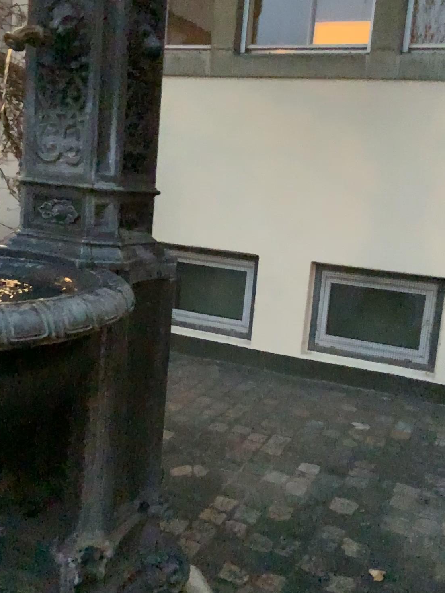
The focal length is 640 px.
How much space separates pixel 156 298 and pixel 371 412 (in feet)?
6.84

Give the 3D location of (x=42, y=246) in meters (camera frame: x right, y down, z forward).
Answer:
(-0.38, -0.11, 1.36)

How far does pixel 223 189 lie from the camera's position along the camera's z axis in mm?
3871

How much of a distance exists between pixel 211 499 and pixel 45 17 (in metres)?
1.74

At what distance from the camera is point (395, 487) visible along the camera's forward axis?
2554mm

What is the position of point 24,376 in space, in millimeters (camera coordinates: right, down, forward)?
(-300, 121, 974)

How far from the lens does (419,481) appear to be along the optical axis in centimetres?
261

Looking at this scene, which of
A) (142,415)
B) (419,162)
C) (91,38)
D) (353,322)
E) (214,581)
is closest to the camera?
(91,38)

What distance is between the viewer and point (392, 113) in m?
3.44

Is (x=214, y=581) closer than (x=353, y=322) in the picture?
Yes

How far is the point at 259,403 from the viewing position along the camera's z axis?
334cm

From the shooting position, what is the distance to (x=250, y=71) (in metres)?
3.70

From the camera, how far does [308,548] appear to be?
2.12 m

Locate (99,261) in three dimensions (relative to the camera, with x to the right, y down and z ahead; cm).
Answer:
(-25, -7, 133)

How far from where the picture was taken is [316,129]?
3621 mm

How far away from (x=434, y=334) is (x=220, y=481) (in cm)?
167

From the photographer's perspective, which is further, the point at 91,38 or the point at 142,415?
the point at 142,415

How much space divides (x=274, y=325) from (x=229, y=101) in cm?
136

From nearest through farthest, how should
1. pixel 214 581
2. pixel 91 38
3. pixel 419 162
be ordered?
1. pixel 91 38
2. pixel 214 581
3. pixel 419 162

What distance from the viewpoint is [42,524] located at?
4.84 feet

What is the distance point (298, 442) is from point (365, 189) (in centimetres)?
149

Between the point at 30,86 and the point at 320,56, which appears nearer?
the point at 30,86

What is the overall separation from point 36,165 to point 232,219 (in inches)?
99.4
